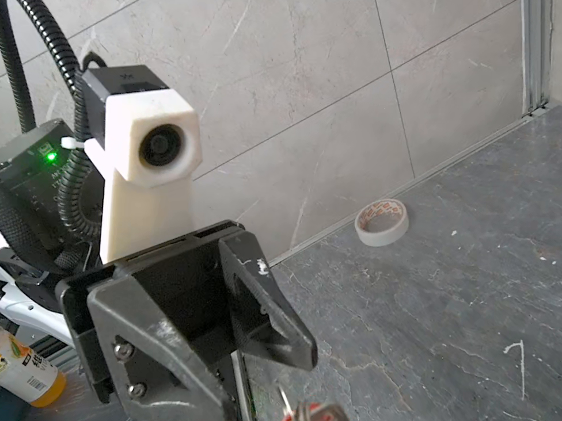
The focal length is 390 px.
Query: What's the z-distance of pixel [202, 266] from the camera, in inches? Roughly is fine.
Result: Around 8 inches.
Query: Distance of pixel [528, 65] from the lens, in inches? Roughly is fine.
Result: Around 30 inches.
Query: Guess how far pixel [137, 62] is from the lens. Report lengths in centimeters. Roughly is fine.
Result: Around 62 centimeters.
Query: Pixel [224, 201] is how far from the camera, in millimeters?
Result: Around 741 millimeters.
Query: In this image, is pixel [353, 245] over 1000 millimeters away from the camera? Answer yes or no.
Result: No.
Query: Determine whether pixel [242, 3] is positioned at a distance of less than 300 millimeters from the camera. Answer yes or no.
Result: No.
